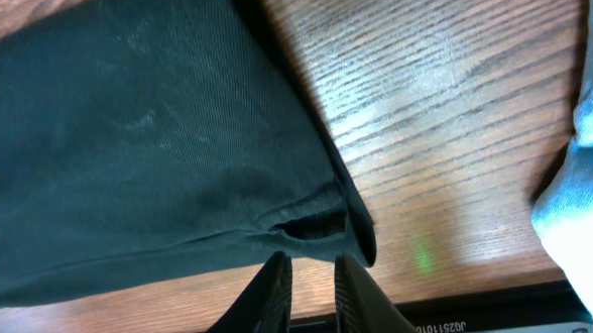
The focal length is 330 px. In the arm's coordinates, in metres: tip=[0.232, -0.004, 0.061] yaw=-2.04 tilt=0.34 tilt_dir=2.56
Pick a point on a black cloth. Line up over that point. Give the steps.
Black cloth: at (169, 175)
Where the gripper would land: (318, 137)
Gap right in the picture ≈ -0.070 m
Gap up in the picture ≈ -0.025 m
Picture right, in the arm's axes = (cos(yaw), sin(yaw)) = (cos(-2.04), sin(-2.04)) = (-0.452, -0.892)
Picture up, in the arm's axes = (-sin(yaw), cos(yaw)) = (0.892, -0.452)
Move = gap right × picture right + gap up × picture up = -0.070 × (-0.452, -0.892) + (-0.025) × (0.892, -0.452) = (0.009, 0.074) m
New position = tip + move = (0.232, -0.004) + (0.009, 0.074) = (0.241, 0.070) m
Distance to move = √(0.009² + 0.074²) = 0.075 m
Lined up to begin with (within 0.02 m)? 0.075 ≥ 0.02, so no
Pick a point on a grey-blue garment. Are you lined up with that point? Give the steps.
Grey-blue garment: at (584, 217)
Where the gripper would land: (318, 137)
Gap right in the picture ≈ 0.114 m
Gap up in the picture ≈ -0.025 m
Picture right, in the arm's axes = (cos(yaw), sin(yaw)) = (cos(-2.04), sin(-2.04)) = (-0.452, -0.892)
Picture up, in the arm's axes = (-sin(yaw), cos(yaw)) = (0.892, -0.452)
Move = gap right × picture right + gap up × picture up = 0.114 × (-0.452, -0.892) + (-0.025) × (0.892, -0.452) = (-0.074, -0.090) m
New position = tip + move = (0.232, -0.004) + (-0.074, -0.090) = (0.158, -0.094) m
Distance to move = √((-0.074)² + (-0.090)²) = 0.117 m
Lined up (within 0.02 m)? 0.117 ≥ 0.02, so no
